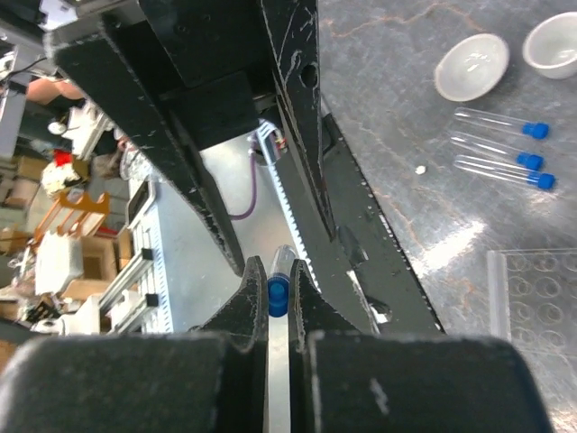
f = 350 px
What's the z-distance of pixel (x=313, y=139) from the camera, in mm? Around 156mm
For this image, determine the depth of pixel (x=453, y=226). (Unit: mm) Around 341mm
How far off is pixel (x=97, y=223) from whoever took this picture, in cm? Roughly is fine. Around 256cm
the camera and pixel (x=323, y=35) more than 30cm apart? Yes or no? Yes
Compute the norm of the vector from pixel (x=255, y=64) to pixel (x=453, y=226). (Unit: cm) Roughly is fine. Around 27cm
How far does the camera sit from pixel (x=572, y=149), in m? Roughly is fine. Around 0.29m
